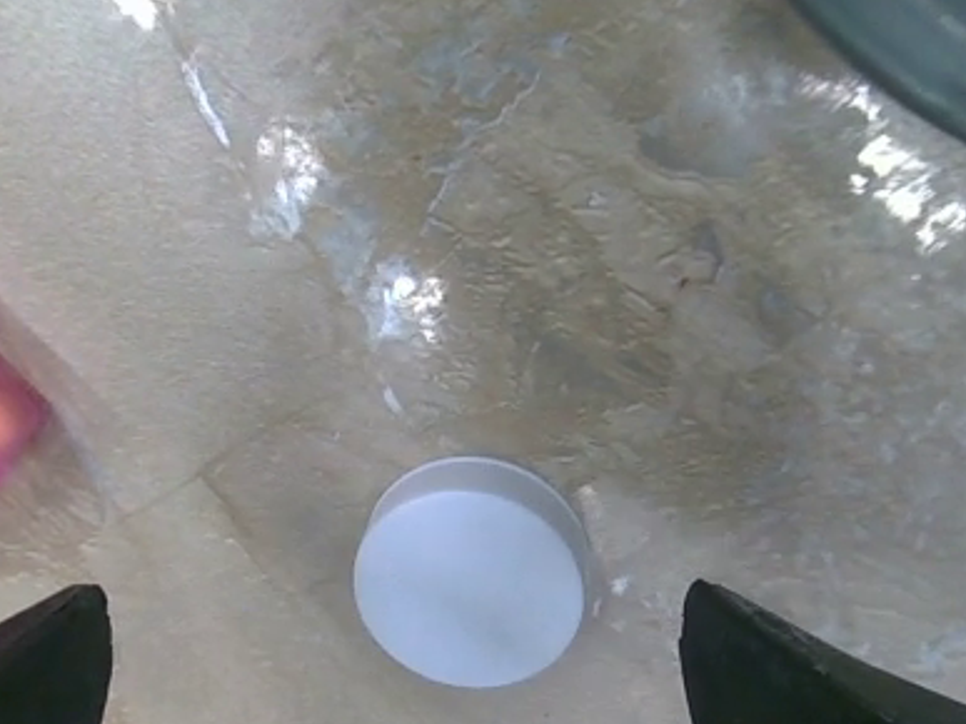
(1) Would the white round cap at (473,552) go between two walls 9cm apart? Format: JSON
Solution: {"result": true}
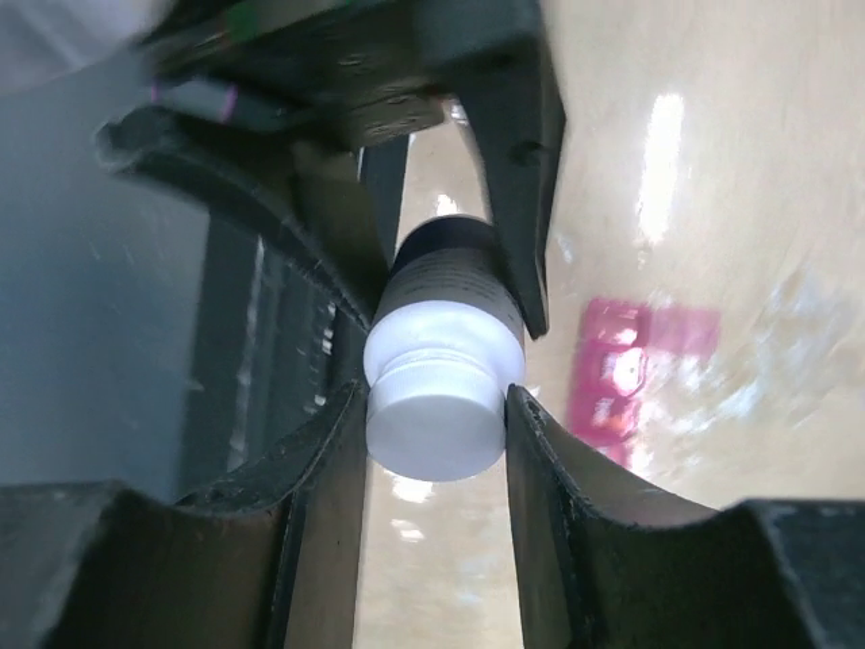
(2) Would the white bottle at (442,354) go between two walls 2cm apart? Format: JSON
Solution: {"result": false}
